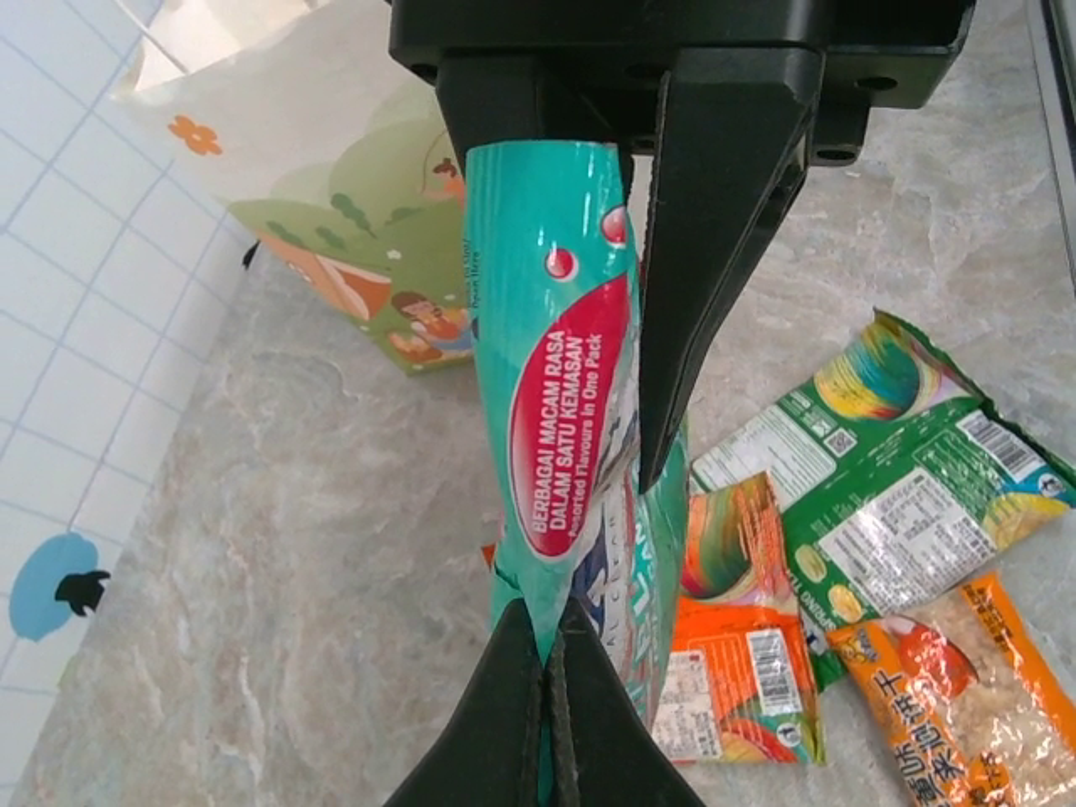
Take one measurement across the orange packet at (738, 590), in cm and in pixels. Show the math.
True size ≈ 13.1 cm
Endpoints: (738, 485), (738, 760)
Size in the image = 760 - 485 = 275 px
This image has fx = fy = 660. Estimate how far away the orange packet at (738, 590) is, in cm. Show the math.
Distance = focal length · true size / size in the image = 660 · 13.1 / 275 = 31.4 cm
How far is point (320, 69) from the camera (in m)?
0.287
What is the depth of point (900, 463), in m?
0.312
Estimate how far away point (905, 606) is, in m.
0.296
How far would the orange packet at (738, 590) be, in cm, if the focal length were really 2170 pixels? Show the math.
Distance = focal length · true size / size in the image = 2170 · 13.1 / 275 = 103.4 cm
